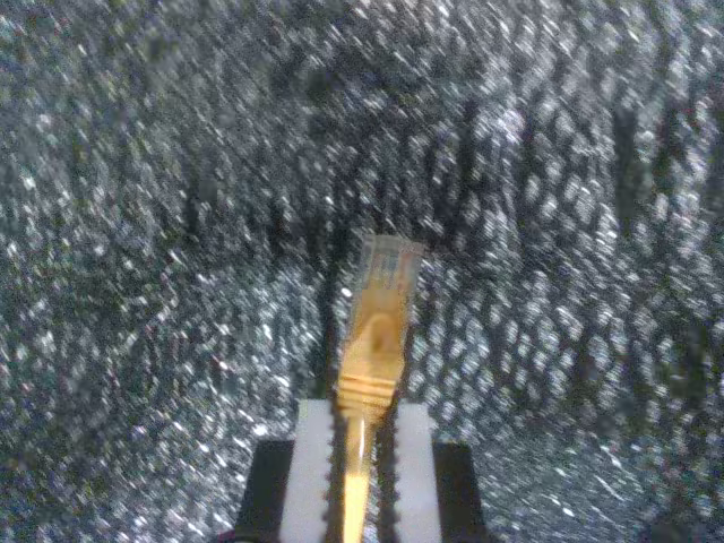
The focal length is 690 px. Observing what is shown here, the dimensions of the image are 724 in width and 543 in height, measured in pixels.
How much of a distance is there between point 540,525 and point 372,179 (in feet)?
0.501

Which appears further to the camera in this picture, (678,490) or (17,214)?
(678,490)

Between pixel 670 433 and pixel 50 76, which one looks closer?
pixel 50 76

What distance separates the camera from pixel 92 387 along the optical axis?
0.219m

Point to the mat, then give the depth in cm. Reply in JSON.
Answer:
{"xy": [170, 225], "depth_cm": 20.3}

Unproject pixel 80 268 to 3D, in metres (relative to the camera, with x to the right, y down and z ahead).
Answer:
(-0.085, 0.000, 0.204)

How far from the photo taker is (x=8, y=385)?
0.215 m

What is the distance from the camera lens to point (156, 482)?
23.5cm

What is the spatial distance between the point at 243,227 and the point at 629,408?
0.499 feet

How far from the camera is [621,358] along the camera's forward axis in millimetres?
241

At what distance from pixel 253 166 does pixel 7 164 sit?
0.067 metres

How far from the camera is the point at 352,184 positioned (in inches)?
8.08

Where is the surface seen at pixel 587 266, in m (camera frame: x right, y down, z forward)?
(0.071, -0.001, 0.226)

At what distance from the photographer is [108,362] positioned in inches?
8.52

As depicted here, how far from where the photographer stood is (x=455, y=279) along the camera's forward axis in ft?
0.728

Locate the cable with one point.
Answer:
(359,464)

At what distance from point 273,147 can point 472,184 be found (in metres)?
0.061

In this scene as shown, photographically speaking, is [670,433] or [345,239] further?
[670,433]

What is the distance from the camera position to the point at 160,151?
0.195 m
